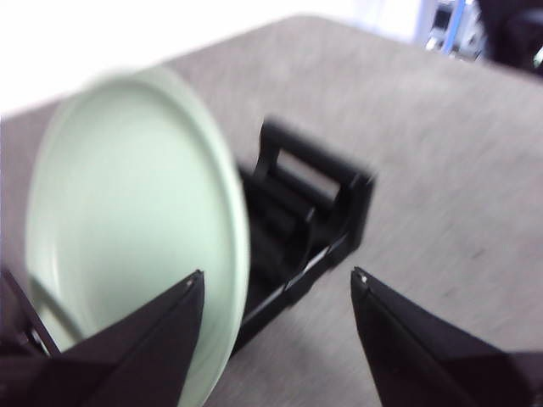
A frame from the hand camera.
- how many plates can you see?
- there's one plate.
- Quick one: pixel column 292, row 282 nearer the lens than pixel column 149, row 137? Reply YES or NO.
- NO.
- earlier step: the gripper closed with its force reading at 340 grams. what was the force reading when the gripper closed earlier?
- it was 340 grams.
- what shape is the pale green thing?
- round and flat
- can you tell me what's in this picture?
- a pale green plate stands on its edge by a black rack on a grey surface, with the dark gripper fingers in front.
